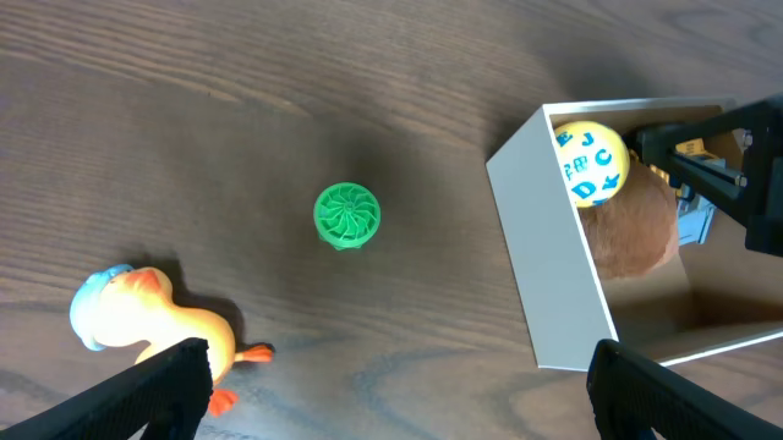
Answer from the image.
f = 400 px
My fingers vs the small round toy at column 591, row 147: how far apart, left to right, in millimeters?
142 mm to the right
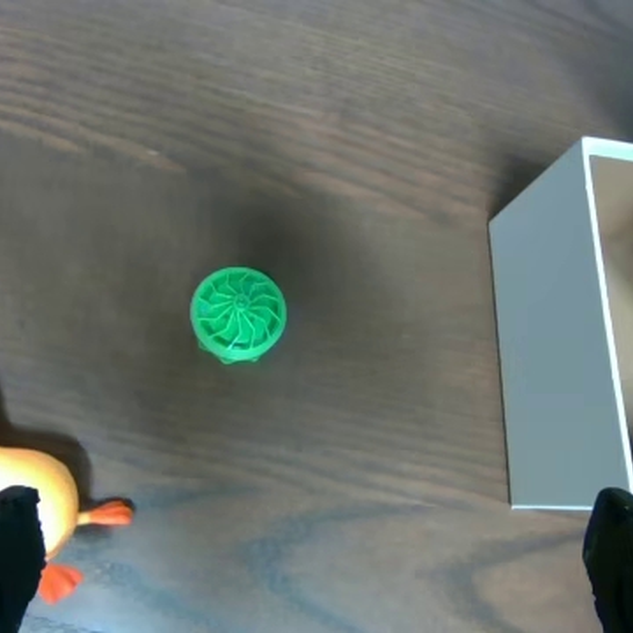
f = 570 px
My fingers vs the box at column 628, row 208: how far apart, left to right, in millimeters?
195 mm to the right
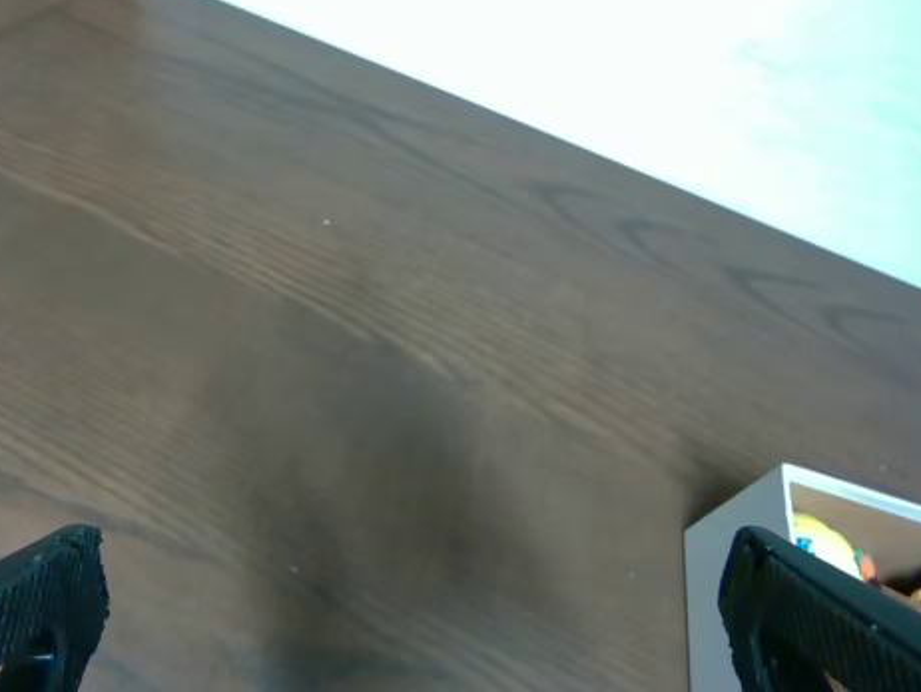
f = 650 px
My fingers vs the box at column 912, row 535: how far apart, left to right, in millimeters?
282 mm to the right
